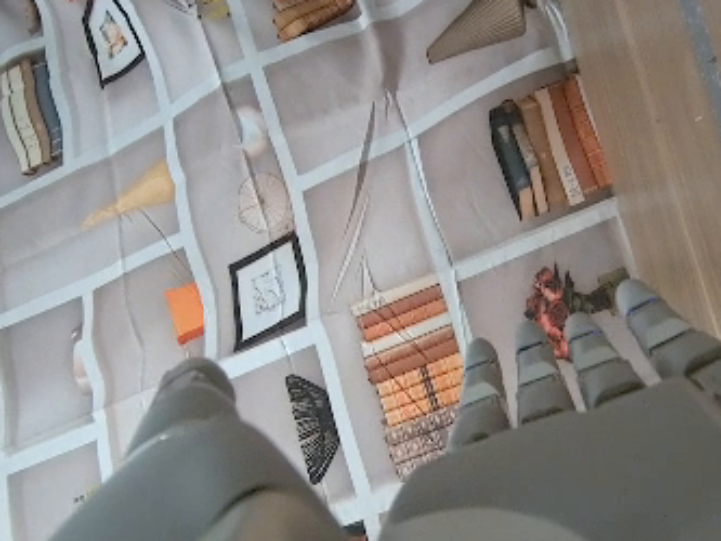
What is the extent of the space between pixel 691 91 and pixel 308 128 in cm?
45.0

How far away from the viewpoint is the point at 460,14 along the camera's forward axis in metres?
0.561

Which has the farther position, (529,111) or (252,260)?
(252,260)

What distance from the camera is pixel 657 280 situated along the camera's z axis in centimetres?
37.8

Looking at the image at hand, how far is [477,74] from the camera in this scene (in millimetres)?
536

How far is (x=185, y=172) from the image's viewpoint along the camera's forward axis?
662 mm

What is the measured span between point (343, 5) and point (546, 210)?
35.3 centimetres

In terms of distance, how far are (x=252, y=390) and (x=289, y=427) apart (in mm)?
60

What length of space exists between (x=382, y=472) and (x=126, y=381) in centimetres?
33.7

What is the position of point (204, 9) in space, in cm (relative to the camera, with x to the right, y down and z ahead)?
(-18.2, -29.7, 67.1)

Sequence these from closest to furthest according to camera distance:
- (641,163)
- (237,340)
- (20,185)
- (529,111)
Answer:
(641,163), (529,111), (237,340), (20,185)

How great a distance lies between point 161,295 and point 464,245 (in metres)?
0.378

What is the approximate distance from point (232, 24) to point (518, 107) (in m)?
0.371

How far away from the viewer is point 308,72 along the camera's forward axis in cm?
61.9

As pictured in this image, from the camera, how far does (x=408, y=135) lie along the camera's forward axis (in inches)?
22.40

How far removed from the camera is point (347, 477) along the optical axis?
525 mm

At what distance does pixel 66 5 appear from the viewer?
0.795 metres

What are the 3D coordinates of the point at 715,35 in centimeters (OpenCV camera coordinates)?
(16.5, -10.2, 19.9)

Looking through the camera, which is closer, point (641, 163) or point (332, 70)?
point (641, 163)

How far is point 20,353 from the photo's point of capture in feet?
2.373

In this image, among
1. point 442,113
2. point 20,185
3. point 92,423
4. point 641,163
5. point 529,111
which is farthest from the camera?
point 20,185

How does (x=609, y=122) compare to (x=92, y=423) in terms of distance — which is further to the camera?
(x=92, y=423)

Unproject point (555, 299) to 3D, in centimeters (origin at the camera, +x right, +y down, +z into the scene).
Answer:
(20.4, 2.8, 47.1)
